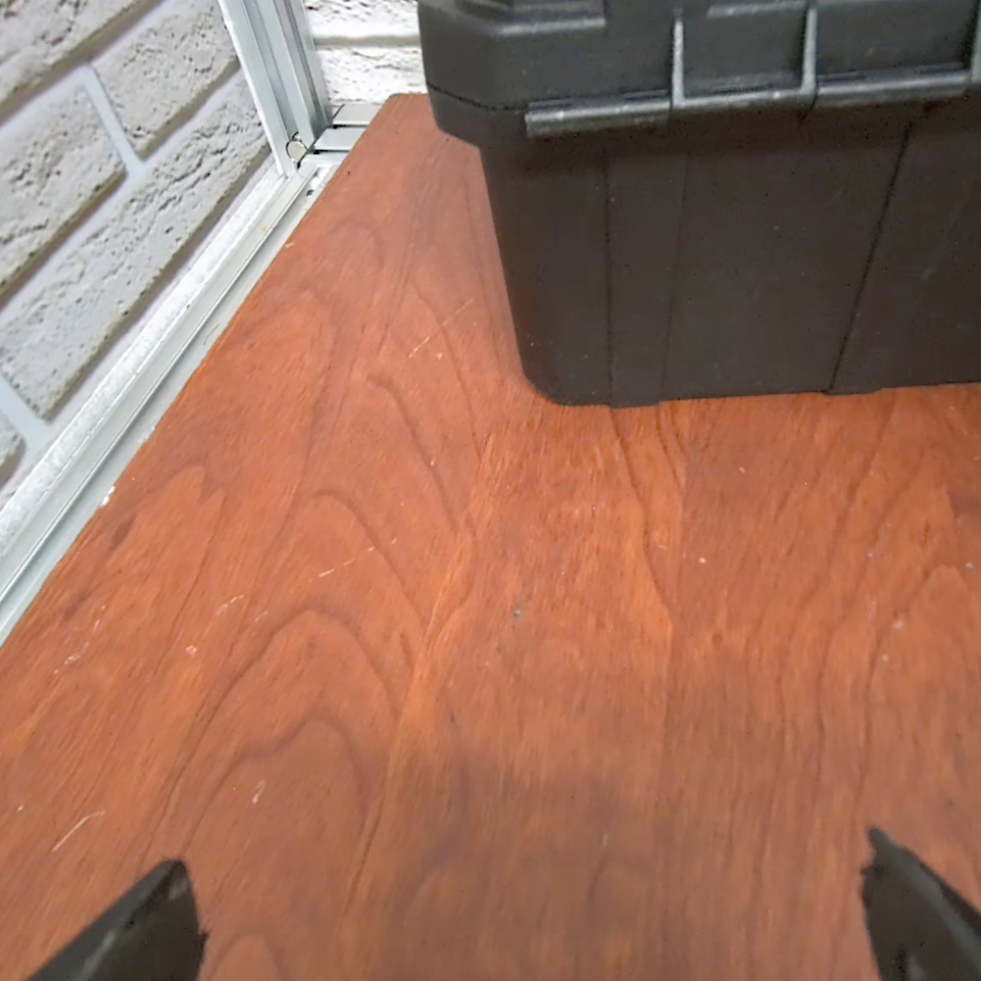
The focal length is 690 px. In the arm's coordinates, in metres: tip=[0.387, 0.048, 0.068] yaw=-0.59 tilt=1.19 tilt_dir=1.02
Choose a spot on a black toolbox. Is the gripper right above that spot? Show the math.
Black toolbox: pixel (890, 121)
Where the gripper would land: (565, 961)
Error right in the image ≈ 0.078 m
Error up in the image ≈ 0.126 m
Image right, in the arm's axes = (cos(yaw), sin(yaw)) = (cos(-0.59), sin(-0.59)) = (0.831, -0.556)
Image up, in the arm's axes = (-sin(yaw), cos(yaw)) = (0.556, 0.831)
Move = error right × image right + error up × image up = 0.078 × (0.831, -0.556) + 0.126 × (0.556, 0.831) = (0.135, 0.061) m
Target = tip + move = (0.387, 0.048) + (0.135, 0.061) = (0.522, 0.109) m
Distance to move = √(0.135² + 0.061²) = 0.148 m
Lined up (within 0.02 m)? 0.148 ≥ 0.02, so no
